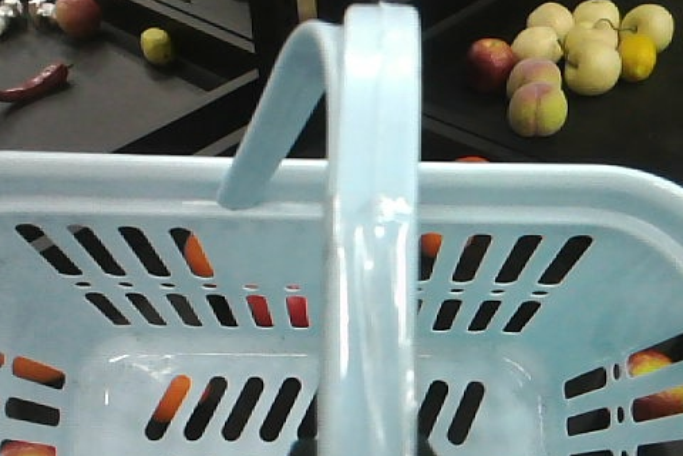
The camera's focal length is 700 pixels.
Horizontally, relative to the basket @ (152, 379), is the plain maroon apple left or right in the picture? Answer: right
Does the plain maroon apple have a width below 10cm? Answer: yes
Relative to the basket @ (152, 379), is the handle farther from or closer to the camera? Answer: closer
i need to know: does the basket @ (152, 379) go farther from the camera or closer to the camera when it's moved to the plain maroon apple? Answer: farther
